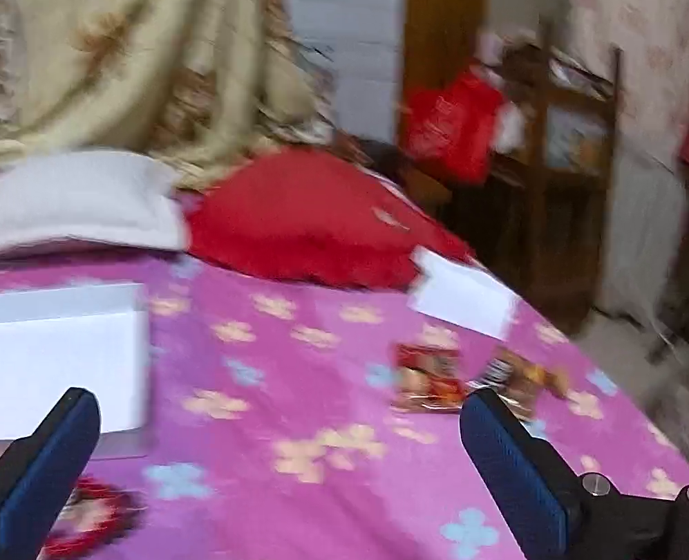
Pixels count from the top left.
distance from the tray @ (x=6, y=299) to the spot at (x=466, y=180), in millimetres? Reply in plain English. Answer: A straight line from the tray @ (x=6, y=299) to the spot at (x=466, y=180) would be 1045 millimetres long.
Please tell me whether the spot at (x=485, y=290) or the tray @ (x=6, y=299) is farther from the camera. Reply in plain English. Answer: Of the spot at (x=485, y=290) and the tray @ (x=6, y=299), the one farther from the camera is the spot at (x=485, y=290).
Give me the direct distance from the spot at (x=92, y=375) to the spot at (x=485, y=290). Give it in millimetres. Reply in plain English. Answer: The spot at (x=92, y=375) and the spot at (x=485, y=290) sit about 433 millimetres from each other.
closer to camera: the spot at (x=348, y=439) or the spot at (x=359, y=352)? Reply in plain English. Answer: Looking at the spot at (x=348, y=439) and the spot at (x=359, y=352), the camera sits closer to the spot at (x=348, y=439).
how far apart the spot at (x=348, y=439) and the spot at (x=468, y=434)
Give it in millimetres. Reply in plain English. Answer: The estimated distance from the spot at (x=468, y=434) to the spot at (x=348, y=439) is 220 millimetres.
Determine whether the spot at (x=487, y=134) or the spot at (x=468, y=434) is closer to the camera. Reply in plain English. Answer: Of the spot at (x=487, y=134) and the spot at (x=468, y=434), the shallower in depth is the spot at (x=468, y=434).
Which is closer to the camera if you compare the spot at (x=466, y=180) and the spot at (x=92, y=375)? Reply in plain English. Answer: The spot at (x=466, y=180) and the spot at (x=92, y=375) differ in depth, and the closer of them is the spot at (x=92, y=375).
